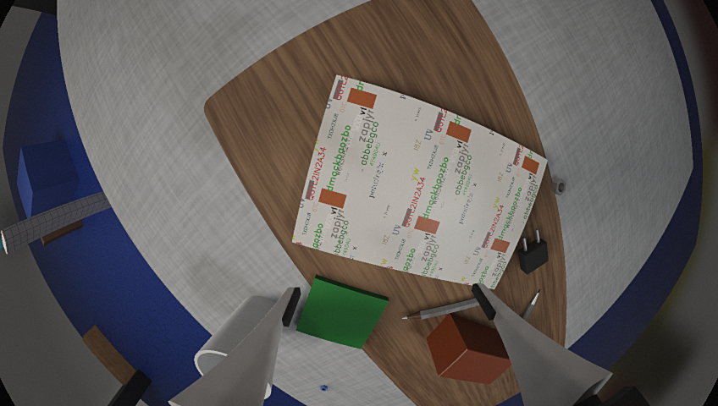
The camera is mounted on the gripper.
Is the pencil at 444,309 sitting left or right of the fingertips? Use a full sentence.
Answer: Horizontally, the pencil at 444,309 is offset from the gripper to the right.
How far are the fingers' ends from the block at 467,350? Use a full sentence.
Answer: The distance separating the block at 467,350 from the fingertips is 6.4 inches.
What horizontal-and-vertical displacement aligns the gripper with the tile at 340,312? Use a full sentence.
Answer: Relative to where the gripper currently aims, the tile at 340,312 lies 1.4 inches to the left and 4.2 inches down.
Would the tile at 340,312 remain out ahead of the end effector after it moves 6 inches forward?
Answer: no
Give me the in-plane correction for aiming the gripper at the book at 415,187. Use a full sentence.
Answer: Getting the TCP in line with the book at 415,187 takes 1.1 inches to the right and 1.0 inches up.
